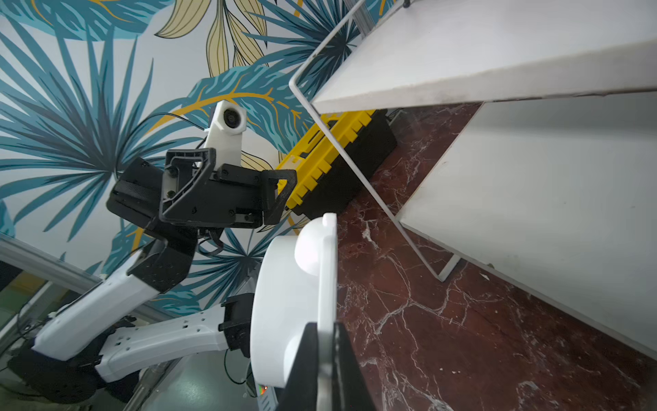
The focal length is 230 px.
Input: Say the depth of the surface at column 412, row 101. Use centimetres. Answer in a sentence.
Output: In camera coordinates, the surface at column 412, row 101 has a depth of 11.1 cm.
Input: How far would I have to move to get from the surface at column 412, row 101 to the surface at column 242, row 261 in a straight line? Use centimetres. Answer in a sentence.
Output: The Euclidean distance from the surface at column 412, row 101 to the surface at column 242, row 261 measures 74.8 cm.
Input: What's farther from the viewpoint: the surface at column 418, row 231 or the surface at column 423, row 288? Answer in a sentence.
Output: Of the two, the surface at column 418, row 231 and the surface at column 423, row 288, the farther is the surface at column 423, row 288.
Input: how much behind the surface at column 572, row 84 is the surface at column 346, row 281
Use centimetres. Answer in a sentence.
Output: From the camera, the surface at column 346, row 281 is more distant than the surface at column 572, row 84 by 44.0 cm.
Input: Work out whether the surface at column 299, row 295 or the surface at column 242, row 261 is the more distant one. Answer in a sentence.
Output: Checking the surface at column 299, row 295 against the surface at column 242, row 261, the farther from the camera turns out to be the surface at column 242, row 261.
